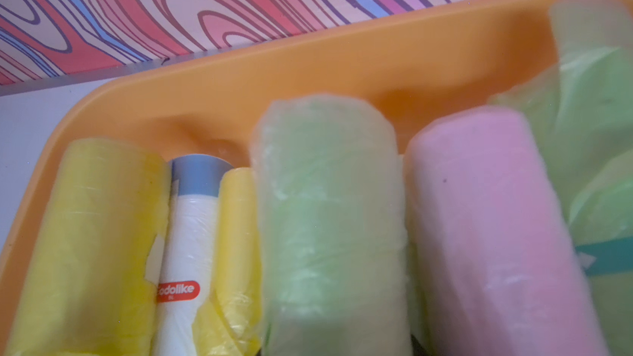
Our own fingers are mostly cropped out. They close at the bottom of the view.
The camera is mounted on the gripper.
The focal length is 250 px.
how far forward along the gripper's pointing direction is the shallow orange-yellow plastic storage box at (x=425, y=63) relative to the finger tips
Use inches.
4.5in.

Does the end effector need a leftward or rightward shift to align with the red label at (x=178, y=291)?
Left.

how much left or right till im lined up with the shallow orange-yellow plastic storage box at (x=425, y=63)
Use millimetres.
Right 52mm.

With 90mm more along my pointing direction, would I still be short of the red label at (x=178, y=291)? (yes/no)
No.

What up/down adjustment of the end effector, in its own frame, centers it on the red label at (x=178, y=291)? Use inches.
Down 0.8in.

